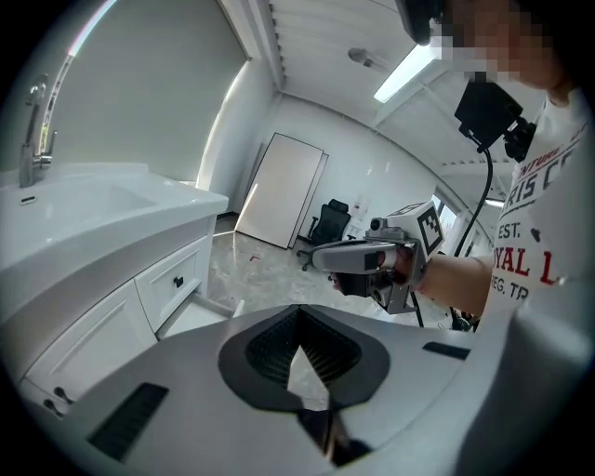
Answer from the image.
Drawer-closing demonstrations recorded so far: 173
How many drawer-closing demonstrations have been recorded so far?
173 demonstrations
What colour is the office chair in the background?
The office chair is black.
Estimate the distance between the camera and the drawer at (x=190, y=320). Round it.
around 47 cm
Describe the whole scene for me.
A fisheye view shows a bright room with a white sink cabinet on the left and a person in a printed white shirt on the right, holding a gripper device with a black and white marker on it. In the background, a large white panel leans against the wall near a chair, and a strip light glows on the ceiling. Part of another gripper device fills the bottom of the view.
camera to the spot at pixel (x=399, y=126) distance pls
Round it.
around 196 cm
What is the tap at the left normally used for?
Running water into the sink
